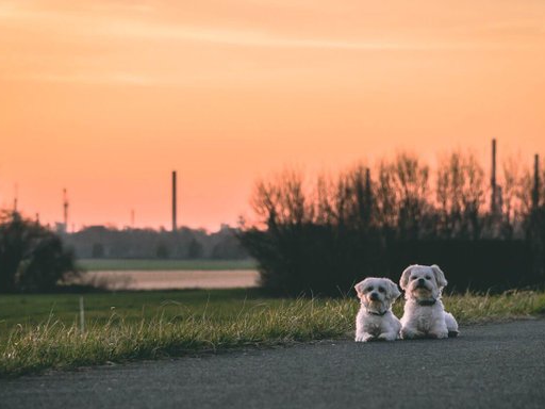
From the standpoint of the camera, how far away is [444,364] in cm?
1111

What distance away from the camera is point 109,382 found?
10124 millimetres

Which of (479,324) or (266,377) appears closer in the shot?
(266,377)

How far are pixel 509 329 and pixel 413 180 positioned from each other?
85.6 ft

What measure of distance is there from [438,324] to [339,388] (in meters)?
4.93

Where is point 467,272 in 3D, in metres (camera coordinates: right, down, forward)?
(5.72, 1.98, 34.42)

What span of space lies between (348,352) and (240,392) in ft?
11.8

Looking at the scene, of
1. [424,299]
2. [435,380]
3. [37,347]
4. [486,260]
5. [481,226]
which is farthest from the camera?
[481,226]

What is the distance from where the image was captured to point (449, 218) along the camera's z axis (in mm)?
42064

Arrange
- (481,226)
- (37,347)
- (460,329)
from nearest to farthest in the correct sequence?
(37,347)
(460,329)
(481,226)

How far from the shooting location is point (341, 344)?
546 inches

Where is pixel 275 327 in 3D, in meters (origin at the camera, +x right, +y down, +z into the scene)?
(0.03, 1.51, 14.43)

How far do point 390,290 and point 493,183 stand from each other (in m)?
30.4

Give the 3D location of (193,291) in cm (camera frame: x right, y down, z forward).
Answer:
(-386, 423, 5744)

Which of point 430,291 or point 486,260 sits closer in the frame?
point 430,291

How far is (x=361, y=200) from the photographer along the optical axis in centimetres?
4180

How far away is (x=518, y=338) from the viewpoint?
1482 centimetres

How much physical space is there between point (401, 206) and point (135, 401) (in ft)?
111

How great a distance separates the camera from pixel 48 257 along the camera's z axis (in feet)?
191

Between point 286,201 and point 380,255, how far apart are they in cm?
399

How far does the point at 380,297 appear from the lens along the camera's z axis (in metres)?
13.4

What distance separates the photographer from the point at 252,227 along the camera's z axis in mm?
42610

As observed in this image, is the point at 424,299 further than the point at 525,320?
No
